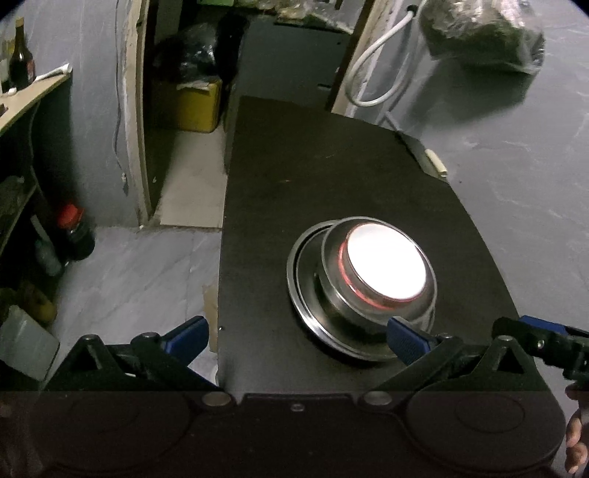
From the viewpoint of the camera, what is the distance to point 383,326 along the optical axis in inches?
8.62

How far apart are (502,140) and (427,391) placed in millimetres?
577

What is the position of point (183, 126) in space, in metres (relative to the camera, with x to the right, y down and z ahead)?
(-0.783, -0.858, 1.599)

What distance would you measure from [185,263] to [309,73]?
1002mm

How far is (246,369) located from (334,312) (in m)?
0.093

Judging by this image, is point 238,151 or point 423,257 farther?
point 238,151

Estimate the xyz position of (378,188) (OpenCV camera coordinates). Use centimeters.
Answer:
(13.7, -11.1, 44.7)

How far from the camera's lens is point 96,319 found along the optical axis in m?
0.843

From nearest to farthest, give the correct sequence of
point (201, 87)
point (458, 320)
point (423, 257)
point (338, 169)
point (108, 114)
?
1. point (423, 257)
2. point (458, 320)
3. point (338, 169)
4. point (108, 114)
5. point (201, 87)

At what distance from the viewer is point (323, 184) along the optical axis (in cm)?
40.5

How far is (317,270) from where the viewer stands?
247mm

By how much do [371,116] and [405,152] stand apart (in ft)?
1.169

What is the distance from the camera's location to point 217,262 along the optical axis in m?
1.159

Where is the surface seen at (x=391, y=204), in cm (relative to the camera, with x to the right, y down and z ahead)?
(15.4, -7.9, 42.9)

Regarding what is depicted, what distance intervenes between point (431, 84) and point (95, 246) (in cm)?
144.6

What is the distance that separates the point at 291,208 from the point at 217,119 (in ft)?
5.420

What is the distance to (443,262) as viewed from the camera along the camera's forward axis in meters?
0.382

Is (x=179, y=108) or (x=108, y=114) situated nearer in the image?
(x=108, y=114)

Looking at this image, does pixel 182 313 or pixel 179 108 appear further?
pixel 179 108

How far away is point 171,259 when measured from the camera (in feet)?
3.625

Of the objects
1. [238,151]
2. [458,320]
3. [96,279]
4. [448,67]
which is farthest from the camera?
[96,279]

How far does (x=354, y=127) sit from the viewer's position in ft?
1.894

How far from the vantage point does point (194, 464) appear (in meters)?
0.036
